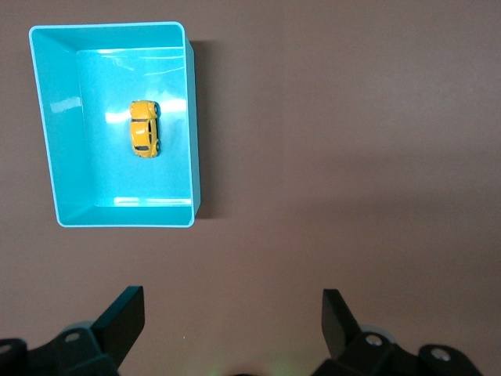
**Which direction, left or right, would you tug the yellow beetle car to get it nearer the middle of the image?**
Right

**Does moving the turquoise bin near (92, 68) to the image centre require decreasing its x-coordinate?**
No

**Assuming x increases rightward, does the turquoise bin near (92, 68) have a larger x-coordinate than the image's centre pixel?**
No

